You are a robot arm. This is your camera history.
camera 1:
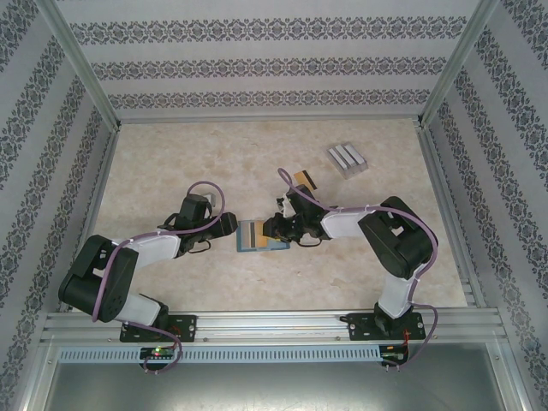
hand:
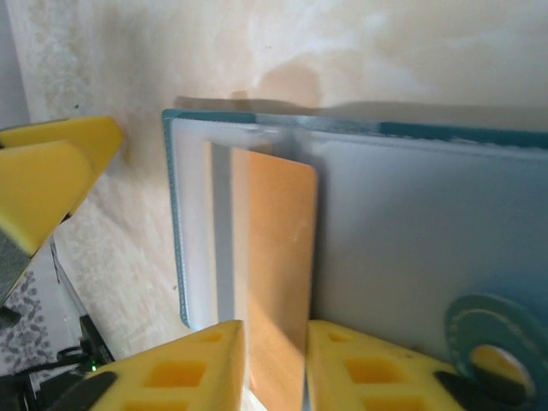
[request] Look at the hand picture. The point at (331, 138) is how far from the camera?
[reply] About 7.4 centimetres.
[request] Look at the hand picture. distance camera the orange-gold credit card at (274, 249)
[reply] It's about 8.8 centimetres away.
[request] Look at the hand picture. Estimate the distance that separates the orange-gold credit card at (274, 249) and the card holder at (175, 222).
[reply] approx 8.4 centimetres
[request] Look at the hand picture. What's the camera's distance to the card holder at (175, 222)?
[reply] That's 15.8 centimetres.
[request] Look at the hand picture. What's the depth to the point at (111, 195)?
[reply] I'd estimate 24.7 centimetres.
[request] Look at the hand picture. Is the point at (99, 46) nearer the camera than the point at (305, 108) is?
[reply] no
